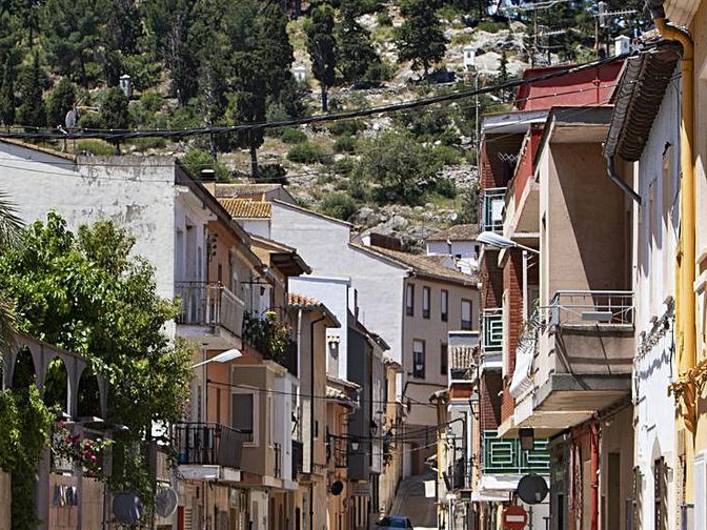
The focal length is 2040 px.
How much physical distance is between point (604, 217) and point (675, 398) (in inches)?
341

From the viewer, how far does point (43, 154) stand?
44098mm

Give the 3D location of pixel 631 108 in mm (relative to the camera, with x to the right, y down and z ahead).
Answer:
(2726, -1532, 20139)

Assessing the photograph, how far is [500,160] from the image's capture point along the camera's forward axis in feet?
139

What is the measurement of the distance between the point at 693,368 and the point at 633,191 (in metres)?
5.72

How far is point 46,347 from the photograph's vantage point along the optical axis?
30.4 metres

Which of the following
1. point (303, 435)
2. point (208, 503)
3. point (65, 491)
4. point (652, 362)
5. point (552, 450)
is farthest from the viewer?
point (303, 435)

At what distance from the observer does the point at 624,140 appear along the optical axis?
848 inches

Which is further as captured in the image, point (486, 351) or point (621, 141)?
point (486, 351)

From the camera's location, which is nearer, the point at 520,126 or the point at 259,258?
the point at 520,126

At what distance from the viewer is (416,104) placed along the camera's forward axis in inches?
685

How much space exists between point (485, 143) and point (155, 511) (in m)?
9.88

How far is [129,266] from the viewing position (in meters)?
37.6

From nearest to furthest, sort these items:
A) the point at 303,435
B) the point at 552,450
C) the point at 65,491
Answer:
the point at 65,491, the point at 552,450, the point at 303,435

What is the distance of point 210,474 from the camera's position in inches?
1931

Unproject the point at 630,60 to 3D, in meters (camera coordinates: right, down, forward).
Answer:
(2.61, -1.93, 19.37)

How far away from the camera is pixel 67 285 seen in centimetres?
3642

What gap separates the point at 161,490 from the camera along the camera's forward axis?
125 ft

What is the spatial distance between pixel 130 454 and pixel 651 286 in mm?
15754

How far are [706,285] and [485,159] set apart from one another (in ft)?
82.8

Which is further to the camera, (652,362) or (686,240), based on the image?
(652,362)

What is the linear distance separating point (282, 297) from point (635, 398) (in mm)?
42006

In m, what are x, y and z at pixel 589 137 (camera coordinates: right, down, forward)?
(2.97, -1.61, 25.87)
